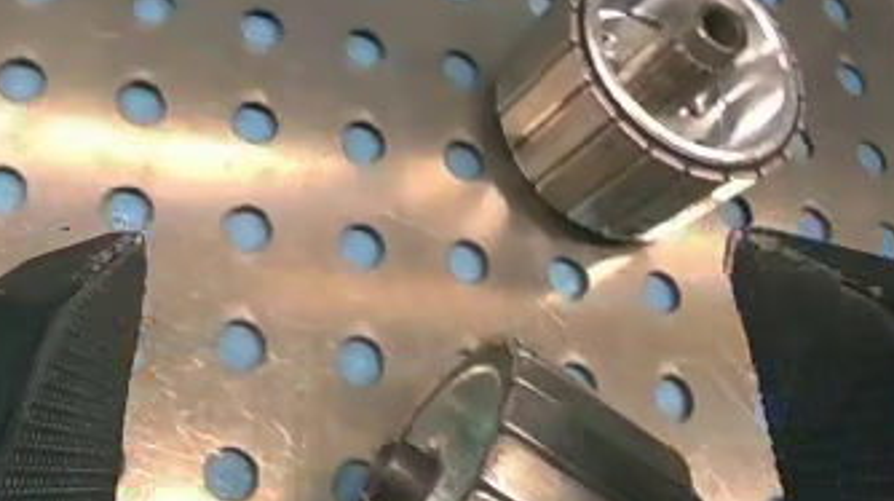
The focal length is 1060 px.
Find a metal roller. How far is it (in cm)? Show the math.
Location: (651, 92)
Edges: (533, 181), (759, 5)
Size in pixels = √((759 - 533)² + (181 - 5)²) = 286 px
Real size ≈ 4.4 cm
Distance = focal length · real size / size in pixels = 1060 · 4.4 / 286 = 16.3 cm
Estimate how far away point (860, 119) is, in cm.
20.5
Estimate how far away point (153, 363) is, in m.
0.145
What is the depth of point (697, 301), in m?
0.176
